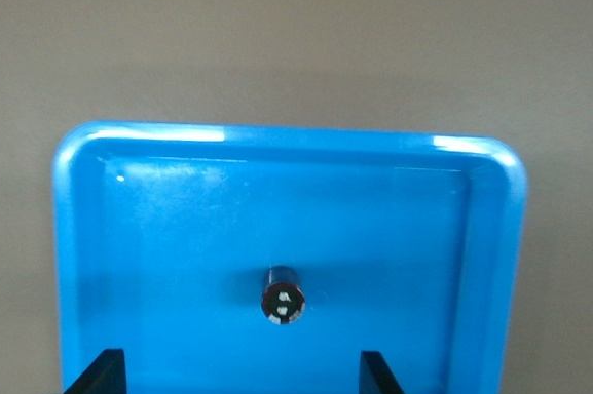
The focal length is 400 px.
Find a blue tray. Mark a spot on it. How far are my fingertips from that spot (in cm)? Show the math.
Where the fingertips would meet: pixel (242, 373), depth: about 16.4 cm
Blue tray: pixel (395, 226), depth: about 30.9 cm
Ahead = object depth - fingertip depth = 30.9 - 16.4 = 14.5 cm
Right of the fingertips: about 10.9 cm
Down from the fingertips: about -6.0 cm
Total distance = sqrt(ahead^2 + right^2 + down^2) = sqrt(14.5^2 + 10.9^2 + (-6.0)^2) = 19.1 cm
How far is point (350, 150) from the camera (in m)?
0.274
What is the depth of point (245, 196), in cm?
30.5
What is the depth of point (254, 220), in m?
0.308
